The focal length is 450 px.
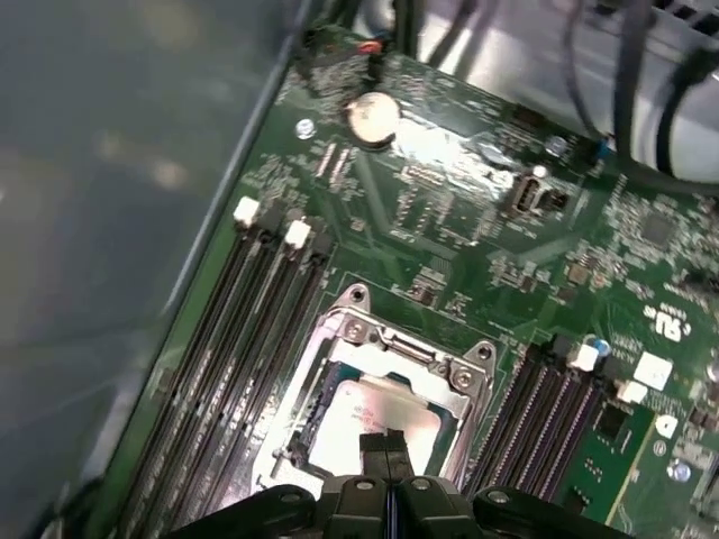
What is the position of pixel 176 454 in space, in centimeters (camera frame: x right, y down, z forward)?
(-7.2, 7.2, 17.7)

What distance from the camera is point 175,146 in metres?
0.127

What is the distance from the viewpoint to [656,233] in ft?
0.589

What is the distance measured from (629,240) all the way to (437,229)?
0.079m

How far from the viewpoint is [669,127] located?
7.20 inches

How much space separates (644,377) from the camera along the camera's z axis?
180mm

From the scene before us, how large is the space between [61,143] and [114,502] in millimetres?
155

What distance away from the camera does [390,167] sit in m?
0.179

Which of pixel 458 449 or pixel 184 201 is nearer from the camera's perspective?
pixel 184 201

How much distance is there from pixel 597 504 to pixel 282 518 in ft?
0.393

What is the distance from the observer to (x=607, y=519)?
0.147 m

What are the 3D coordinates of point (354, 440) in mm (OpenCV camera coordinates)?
(-1, 62, 167)

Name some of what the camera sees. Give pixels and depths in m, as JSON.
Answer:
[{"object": "metal socket", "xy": [388, 352], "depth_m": 0.173}, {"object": "cpu", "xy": [356, 419], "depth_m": 0.171}]

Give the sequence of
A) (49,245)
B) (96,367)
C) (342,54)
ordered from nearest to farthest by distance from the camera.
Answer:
1. (49,245)
2. (96,367)
3. (342,54)

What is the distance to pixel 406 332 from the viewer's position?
178 millimetres

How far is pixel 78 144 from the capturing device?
0.291ft

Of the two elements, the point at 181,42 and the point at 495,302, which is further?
the point at 495,302

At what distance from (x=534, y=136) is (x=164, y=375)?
0.580ft
